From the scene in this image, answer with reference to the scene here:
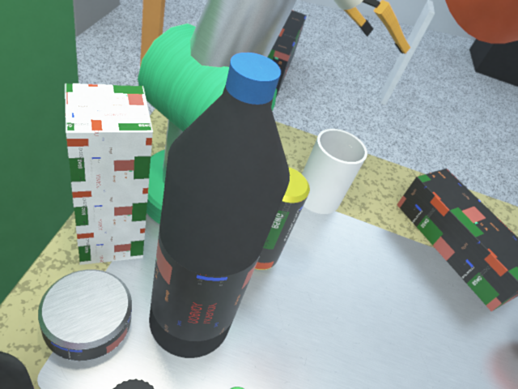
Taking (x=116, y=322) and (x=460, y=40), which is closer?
(x=116, y=322)

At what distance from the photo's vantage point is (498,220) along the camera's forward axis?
0.61m

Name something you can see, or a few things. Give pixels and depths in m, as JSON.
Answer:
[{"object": "can", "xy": [85, 314], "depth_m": 0.408}, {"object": "bottle", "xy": [218, 211], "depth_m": 0.276}]

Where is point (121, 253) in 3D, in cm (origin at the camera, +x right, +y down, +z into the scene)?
(-15.5, 6.6, 48.6)

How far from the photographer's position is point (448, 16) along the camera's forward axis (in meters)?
3.51

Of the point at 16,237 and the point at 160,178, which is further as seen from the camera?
the point at 16,237

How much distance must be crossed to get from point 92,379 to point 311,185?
355mm

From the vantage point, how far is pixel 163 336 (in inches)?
16.58

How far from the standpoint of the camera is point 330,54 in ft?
9.29

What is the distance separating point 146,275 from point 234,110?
0.976ft

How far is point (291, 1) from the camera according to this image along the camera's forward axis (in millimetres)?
411

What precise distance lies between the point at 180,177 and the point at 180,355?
9.23 inches

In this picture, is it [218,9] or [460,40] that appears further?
[460,40]

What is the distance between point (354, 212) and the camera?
2.126 ft

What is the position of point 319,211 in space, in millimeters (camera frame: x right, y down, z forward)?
(87, 25, 623)

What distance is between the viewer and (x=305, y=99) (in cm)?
238.4

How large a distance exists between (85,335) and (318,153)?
1.142 feet

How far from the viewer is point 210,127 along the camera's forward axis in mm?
266
